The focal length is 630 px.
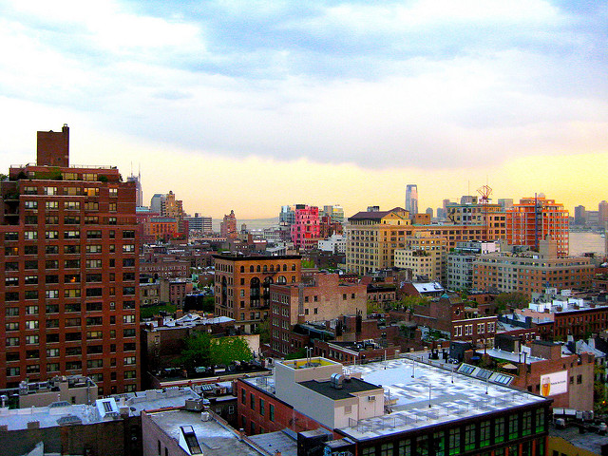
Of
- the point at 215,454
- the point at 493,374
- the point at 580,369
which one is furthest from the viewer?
the point at 580,369

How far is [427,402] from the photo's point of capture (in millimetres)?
46844

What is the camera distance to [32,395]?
5253 centimetres

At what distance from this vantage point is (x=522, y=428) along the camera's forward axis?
4616 cm

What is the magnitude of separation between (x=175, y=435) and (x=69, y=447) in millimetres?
8360

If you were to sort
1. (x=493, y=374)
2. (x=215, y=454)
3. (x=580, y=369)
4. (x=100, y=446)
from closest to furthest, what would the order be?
(x=215, y=454) < (x=100, y=446) < (x=493, y=374) < (x=580, y=369)

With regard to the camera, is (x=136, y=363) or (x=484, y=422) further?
(x=136, y=363)

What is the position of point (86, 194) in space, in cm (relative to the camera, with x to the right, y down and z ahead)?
(-2666, -414, 7756)

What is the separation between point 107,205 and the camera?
7744cm

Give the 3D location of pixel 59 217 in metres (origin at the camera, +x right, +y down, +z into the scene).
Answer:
(-28.88, -1.29, 74.56)

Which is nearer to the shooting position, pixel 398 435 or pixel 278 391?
pixel 398 435

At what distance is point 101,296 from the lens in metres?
76.0

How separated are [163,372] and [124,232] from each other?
1779cm

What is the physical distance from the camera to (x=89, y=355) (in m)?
74.9

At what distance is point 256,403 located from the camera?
168 ft

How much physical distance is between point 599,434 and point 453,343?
59.4 ft

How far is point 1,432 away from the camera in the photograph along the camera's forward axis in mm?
42750

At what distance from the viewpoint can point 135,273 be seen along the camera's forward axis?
77.7 metres

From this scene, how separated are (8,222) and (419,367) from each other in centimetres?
5011

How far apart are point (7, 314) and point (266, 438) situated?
136ft

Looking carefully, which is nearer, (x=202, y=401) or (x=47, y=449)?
(x=47, y=449)

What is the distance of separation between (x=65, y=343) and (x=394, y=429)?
156ft

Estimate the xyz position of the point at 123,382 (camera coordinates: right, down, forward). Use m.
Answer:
(-21.72, 18.53, 75.81)
